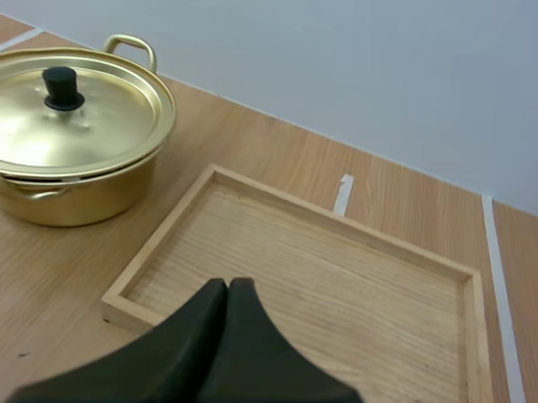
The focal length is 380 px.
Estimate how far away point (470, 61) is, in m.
0.370
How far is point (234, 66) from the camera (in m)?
0.458
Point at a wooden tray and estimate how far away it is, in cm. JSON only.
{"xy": [301, 267], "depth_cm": 31.5}
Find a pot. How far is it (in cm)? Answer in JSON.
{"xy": [59, 144], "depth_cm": 26.5}
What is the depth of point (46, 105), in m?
0.284
